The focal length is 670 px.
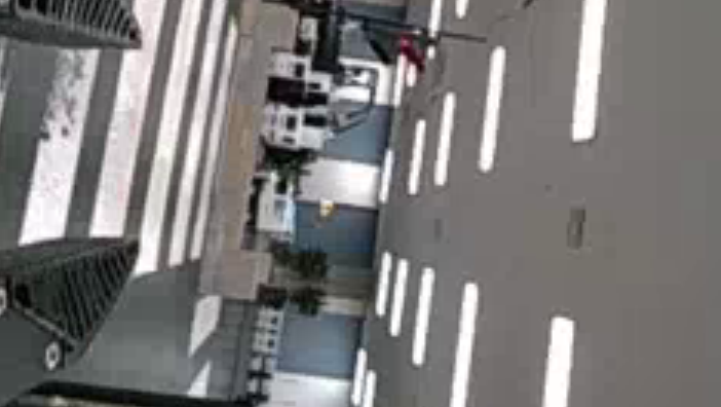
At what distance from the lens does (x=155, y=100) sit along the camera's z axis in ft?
11.95

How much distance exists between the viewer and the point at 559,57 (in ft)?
15.96

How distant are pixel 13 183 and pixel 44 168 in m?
0.22

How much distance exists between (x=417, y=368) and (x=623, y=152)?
201.73 inches

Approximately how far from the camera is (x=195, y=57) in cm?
452.0

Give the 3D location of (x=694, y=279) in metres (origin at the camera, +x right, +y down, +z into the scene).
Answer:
(1.444, 0.322, 2.927)

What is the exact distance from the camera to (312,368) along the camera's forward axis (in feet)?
38.40

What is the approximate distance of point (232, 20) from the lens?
5.66m

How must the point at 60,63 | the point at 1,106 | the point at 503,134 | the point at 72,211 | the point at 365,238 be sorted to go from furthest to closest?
the point at 365,238 > the point at 503,134 > the point at 72,211 > the point at 60,63 > the point at 1,106

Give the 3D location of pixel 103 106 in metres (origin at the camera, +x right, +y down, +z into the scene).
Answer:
(-1.117, -0.423, 2.851)

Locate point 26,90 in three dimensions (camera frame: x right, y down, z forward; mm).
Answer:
(-1088, -367, 2126)

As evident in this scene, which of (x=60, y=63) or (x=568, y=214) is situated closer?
(x=60, y=63)

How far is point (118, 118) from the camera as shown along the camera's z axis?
3098mm

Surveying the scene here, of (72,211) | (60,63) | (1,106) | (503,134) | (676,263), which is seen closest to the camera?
(1,106)

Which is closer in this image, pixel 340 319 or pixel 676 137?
pixel 676 137

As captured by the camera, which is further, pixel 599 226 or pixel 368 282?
pixel 368 282

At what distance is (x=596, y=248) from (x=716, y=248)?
1.14m

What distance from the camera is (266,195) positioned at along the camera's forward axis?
28.218 feet

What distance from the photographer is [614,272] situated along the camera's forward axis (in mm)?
3676

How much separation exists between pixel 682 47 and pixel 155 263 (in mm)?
3244

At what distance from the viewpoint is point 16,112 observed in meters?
2.09

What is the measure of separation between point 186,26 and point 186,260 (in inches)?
77.98

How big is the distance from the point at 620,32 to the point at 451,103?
178.34 inches
